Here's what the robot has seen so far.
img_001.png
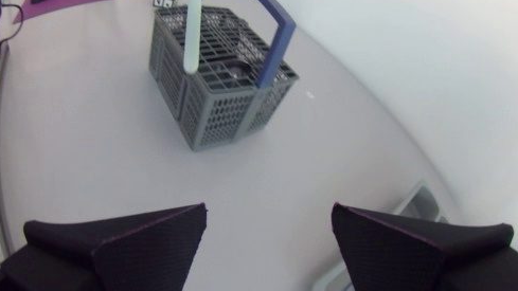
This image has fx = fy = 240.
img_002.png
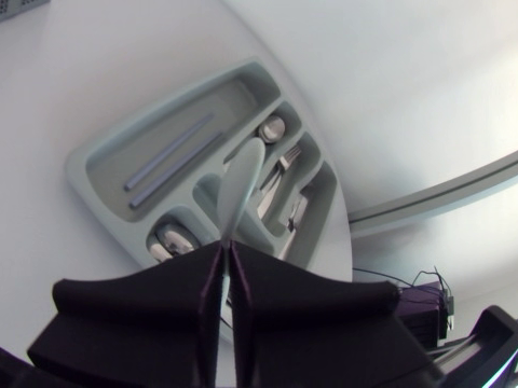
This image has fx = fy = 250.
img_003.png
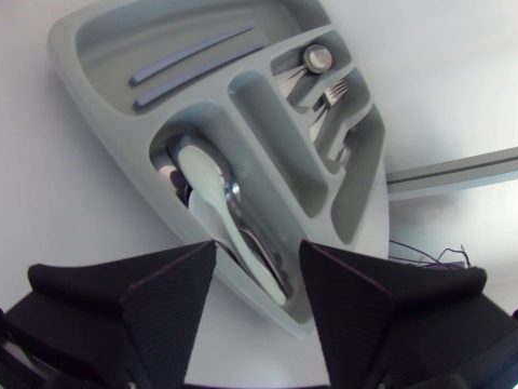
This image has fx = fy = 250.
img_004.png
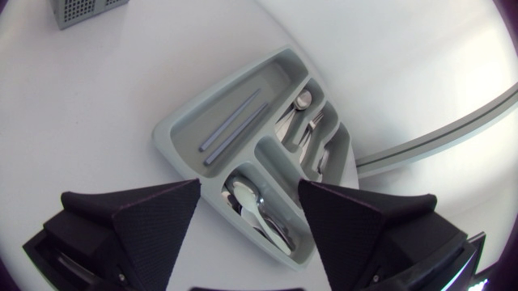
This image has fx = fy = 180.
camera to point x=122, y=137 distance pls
16.8 centimeters from the camera.
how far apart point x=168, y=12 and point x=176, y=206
About 34.9 centimeters apart.
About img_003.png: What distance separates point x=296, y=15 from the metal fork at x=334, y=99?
It's about 14.8 centimeters.
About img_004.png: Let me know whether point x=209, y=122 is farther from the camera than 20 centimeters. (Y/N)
Y.
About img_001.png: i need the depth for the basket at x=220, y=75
28.0 centimeters from the camera.
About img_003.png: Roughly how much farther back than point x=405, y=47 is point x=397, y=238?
by 59.3 centimeters
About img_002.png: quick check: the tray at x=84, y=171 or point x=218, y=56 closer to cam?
The tray at x=84, y=171 is the nearer one.
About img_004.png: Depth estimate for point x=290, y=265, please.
21.2 centimeters from the camera.
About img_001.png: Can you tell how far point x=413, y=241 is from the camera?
About 5.0 centimeters from the camera.
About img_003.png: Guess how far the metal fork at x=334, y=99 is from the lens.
33.5 centimeters from the camera.
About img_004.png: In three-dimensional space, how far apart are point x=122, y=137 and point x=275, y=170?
My estimate is 21.5 centimeters.
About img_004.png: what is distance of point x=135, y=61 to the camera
Somewhere near 20.1 centimeters.
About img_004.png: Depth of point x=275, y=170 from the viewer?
Close to 27.6 centimeters.
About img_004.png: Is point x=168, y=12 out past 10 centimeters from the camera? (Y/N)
Y.
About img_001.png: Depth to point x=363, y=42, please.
About 65.0 centimeters.
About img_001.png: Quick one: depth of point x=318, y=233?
Looks like 33.4 centimeters.
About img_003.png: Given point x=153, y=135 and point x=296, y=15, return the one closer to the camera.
It's point x=153, y=135.
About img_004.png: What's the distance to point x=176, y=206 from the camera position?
Maybe 7.4 centimeters.
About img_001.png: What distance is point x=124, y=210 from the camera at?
Maybe 25.3 centimeters.
